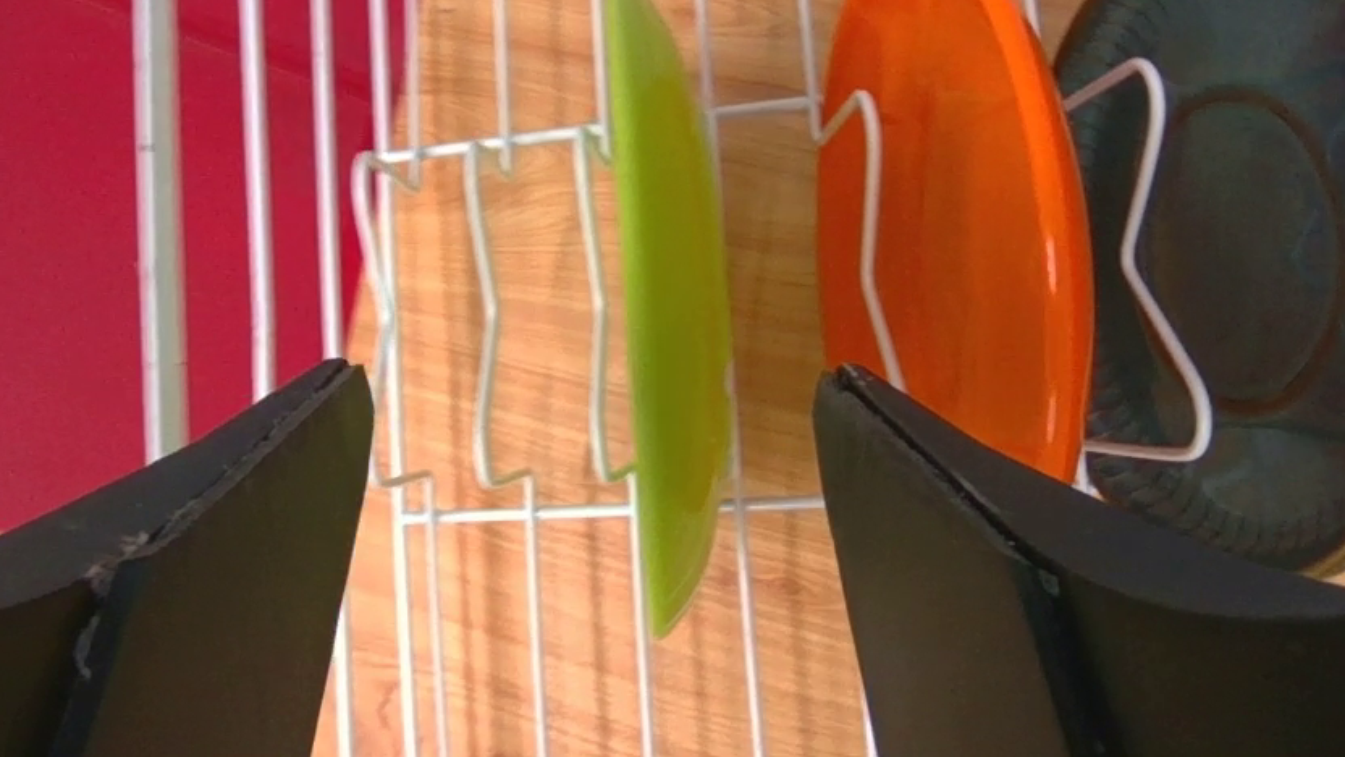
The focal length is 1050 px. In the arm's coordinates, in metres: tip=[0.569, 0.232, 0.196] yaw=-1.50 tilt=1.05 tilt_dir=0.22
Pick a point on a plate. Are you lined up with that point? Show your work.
Plate: at (1323, 215)
Where the gripper would land if lowered vertically: (732, 400)
Gap right in the image ≈ 0.118 m
Gap up in the image ≈ 0.029 m
Image right, in the arm's axes = (cos(yaw), sin(yaw)) = (cos(-1.50), sin(-1.50)) = (0.071, -0.997)
Image up, in the arm's axes = (-sin(yaw), cos(yaw)) = (0.997, 0.071)
Move = gap right × image right + gap up × image up = 0.118 × (0.071, -0.997) + 0.029 × (0.997, 0.071) = (0.037, -0.116) m
Target = tip + move = (0.569, 0.232) + (0.037, -0.116) = (0.606, 0.116) m
Length of the move = √(0.037² + (-0.116)²) = 0.122 m
Lined up (within 0.02 m)? 0.122 ≥ 0.02, so no
